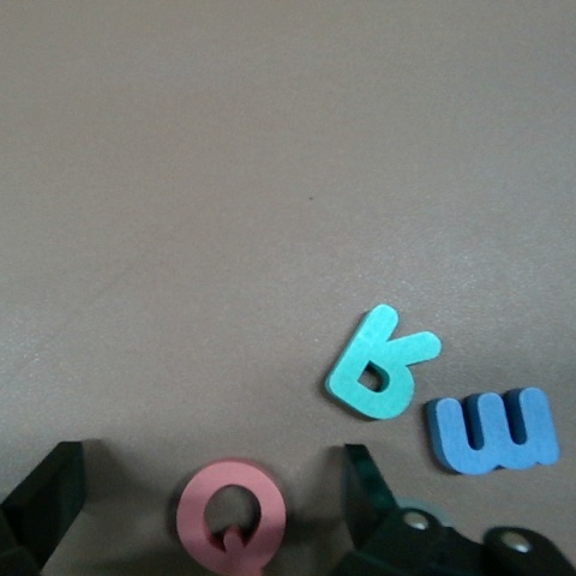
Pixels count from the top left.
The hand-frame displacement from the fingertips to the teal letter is 0.054 m to the right, 0.041 m up and 0.013 m back.
